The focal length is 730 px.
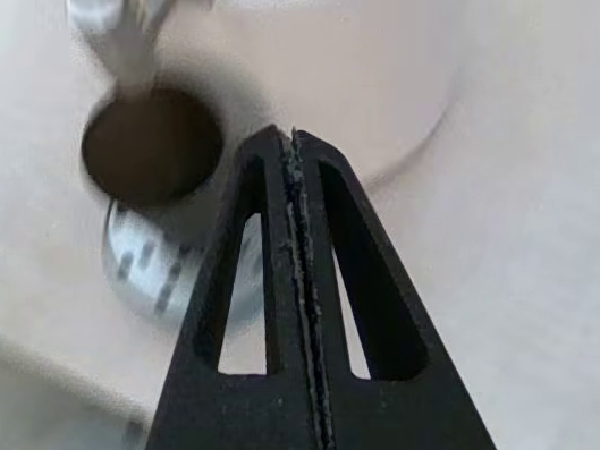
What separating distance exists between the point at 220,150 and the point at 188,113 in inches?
0.93

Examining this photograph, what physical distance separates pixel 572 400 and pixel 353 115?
0.206 meters

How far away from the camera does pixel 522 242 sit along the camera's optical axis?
0.477 m

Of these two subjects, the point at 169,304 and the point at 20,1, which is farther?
the point at 20,1

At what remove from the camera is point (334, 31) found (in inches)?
13.01

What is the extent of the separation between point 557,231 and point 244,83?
0.227 metres

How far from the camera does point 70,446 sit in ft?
3.407

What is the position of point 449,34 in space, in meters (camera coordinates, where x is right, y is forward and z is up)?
(0.079, 0.402, 0.103)

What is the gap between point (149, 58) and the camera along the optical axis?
0.313 m

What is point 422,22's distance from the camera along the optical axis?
0.359 metres

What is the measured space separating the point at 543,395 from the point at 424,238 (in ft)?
0.379

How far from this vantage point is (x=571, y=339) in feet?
1.488

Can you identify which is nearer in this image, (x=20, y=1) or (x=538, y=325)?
(x=538, y=325)

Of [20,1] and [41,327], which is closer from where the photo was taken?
[41,327]

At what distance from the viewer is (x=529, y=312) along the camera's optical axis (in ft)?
1.513

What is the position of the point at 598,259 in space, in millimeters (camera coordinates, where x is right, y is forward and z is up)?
(178, 466, -20)

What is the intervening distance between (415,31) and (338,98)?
0.055 meters

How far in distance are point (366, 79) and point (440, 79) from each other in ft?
0.262

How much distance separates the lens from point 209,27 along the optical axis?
0.327 meters

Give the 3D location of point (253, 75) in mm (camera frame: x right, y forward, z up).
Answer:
(-24, 363, 75)

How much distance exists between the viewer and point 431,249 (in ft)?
1.594
